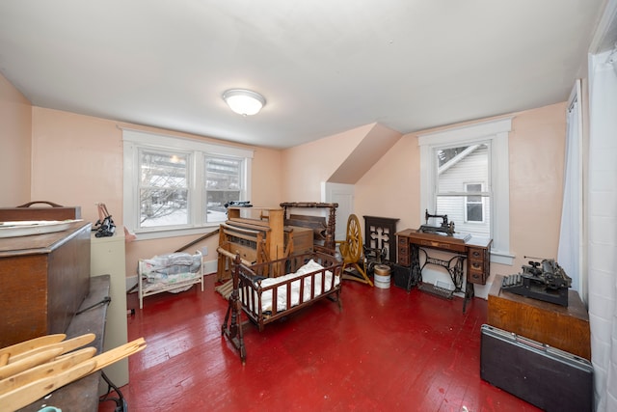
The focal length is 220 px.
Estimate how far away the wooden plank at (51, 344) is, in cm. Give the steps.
Edges: (0, 353), (95, 337)
True size ~ 31.3 cm
Size in pixels = sqrt((95 - 0)**2 + (353 - 337)**2) = 96 px
Depth = focal length * true size / size in pixels = 220 * 31.3 / 96 = 71.7 cm
